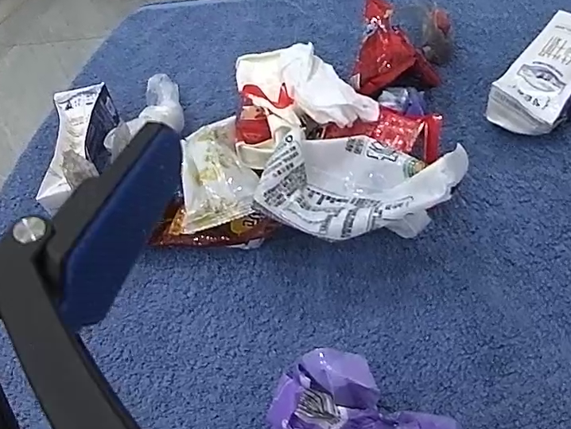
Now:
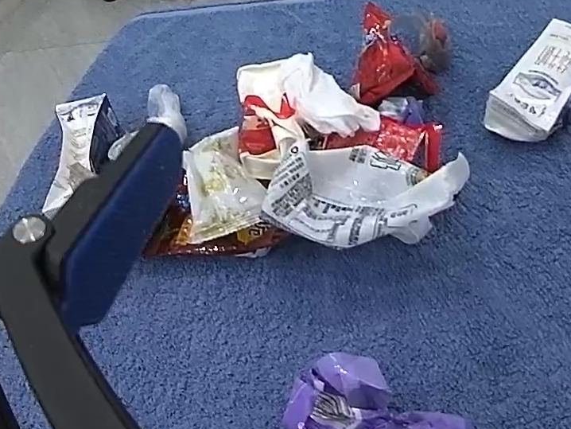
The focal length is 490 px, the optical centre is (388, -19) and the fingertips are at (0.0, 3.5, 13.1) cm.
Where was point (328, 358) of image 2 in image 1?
[315, 354]
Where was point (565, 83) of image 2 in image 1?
[570, 75]
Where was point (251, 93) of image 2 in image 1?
[249, 82]
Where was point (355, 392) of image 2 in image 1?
[342, 390]
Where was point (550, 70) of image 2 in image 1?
[555, 62]
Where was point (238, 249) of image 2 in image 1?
[231, 240]
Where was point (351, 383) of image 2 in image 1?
[338, 381]
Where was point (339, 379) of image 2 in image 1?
[325, 376]
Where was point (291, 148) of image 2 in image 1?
[285, 137]
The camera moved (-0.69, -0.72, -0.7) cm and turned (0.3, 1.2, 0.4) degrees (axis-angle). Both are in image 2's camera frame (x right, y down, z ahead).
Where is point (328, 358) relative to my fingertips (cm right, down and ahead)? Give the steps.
Same point in image 1: (315, 354)
Lens distortion: too large to triangulate
Depth ~ 16.1 cm
Right of the camera ~ -2.5 cm
Down from the camera ~ 16.0 cm
From the fingertips = (right, down, depth) - fingertips = (-2.5, 16.0, 16.1) - (0.0, 3.5, 13.1) = (-2.5, 12.5, 3.0) cm
Would closing now pinch that exact spot? no
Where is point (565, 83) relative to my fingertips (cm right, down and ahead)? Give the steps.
Same point in image 1: (570, 75)
Lens distortion: too large to triangulate
Depth ~ 35.5 cm
Right of the camera ~ 13.7 cm
Down from the camera ~ 7.9 cm
From the fingertips = (right, down, depth) - fingertips = (13.7, 7.9, 35.5) - (0.0, 3.5, 13.1) = (13.7, 4.4, 22.4) cm
Would closing now pinch that exact spot? no
